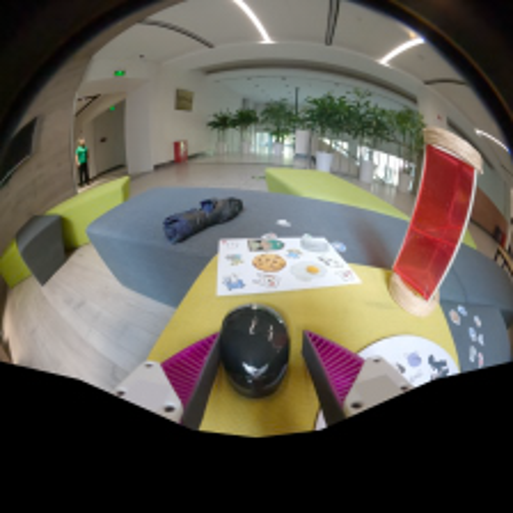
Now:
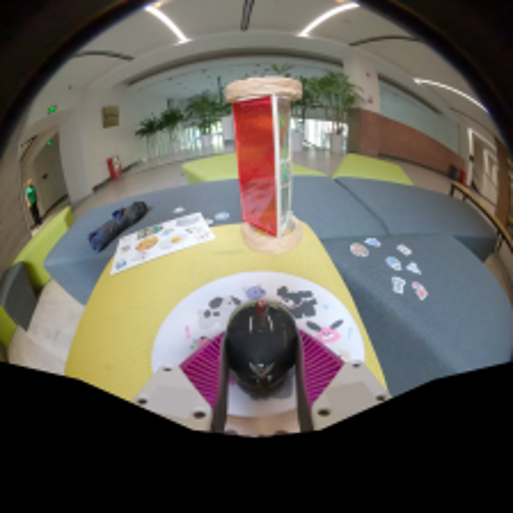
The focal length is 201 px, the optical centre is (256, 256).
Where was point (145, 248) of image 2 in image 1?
[269, 269]
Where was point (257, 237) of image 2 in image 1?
[408, 295]
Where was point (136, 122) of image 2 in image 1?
[209, 113]
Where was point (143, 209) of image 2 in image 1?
[237, 208]
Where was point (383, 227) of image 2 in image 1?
[464, 295]
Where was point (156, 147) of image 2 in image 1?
[226, 143]
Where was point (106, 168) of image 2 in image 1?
[172, 150]
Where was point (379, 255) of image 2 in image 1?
[465, 324]
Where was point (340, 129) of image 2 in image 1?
[409, 169]
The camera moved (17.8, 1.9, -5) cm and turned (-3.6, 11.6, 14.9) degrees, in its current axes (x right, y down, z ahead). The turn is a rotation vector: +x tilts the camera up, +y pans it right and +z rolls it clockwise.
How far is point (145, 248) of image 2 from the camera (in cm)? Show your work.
Match in image 1: (269, 269)
Lens distortion: too large to triangulate
Estimated depth: about 34.7 cm
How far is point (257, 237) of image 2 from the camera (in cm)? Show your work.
Match in image 1: (408, 295)
Lens distortion: too large to triangulate
Estimated depth: about 31.2 cm
